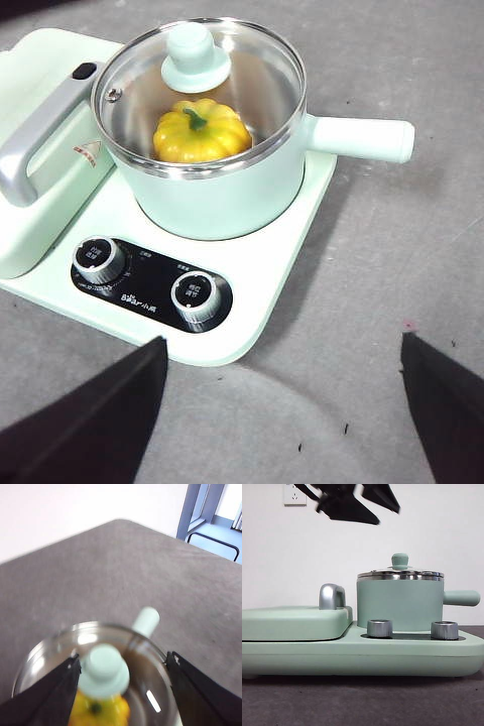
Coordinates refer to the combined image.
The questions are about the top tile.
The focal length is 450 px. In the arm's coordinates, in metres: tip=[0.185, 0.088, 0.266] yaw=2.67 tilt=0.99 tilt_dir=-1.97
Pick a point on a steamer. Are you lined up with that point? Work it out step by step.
Steamer: at (225, 196)
Where the gripper would land if it went straight down: (317, 483)
Offset right in the image: about -0.054 m
Offset up in the image: about 0.165 m
Image right, in the arm's axes = (cos(yaw), sin(yaw)) = (cos(2.67), sin(2.67)) = (-0.891, 0.454)
Image up, in the arm's axes = (-sin(yaw), cos(yaw)) = (-0.454, -0.891)
Move = offset right * image right + offset up * image up = -0.054 * (-0.891, 0.454) + 0.165 * (-0.454, -0.891) = (-0.027, -0.172) m
Target = tip + move = (0.185, 0.088) + (-0.027, -0.172) = (0.158, -0.084) m
Distance to move = sqrt((-0.027)^2 + (-0.172)^2) = 0.174 m
Lined up (within 0.02 m)? 0.174 >= 0.02, so no
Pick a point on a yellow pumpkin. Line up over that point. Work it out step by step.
Yellow pumpkin: at (201, 132)
Where the gripper would land if it went straight down: (317, 483)
Offset right in the image: about -0.078 m
Offset up in the image: about 0.234 m
Image right, in the arm's axes = (cos(yaw), sin(yaw)) = (cos(2.67), sin(2.67)) = (-0.891, 0.454)
Image up, in the arm's axes = (-sin(yaw), cos(yaw)) = (-0.454, -0.891)
Move = offset right * image right + offset up * image up = -0.078 * (-0.891, 0.454) + 0.234 * (-0.454, -0.891) = (-0.037, -0.244) m
Target = tip + move = (0.185, 0.088) + (-0.037, -0.244) = (0.148, -0.156) m
Distance to move = sqrt((-0.037)^2 + (-0.244)^2) = 0.247 m
Lined up already (within 0.02 m)? 0.247 >= 0.02, so no
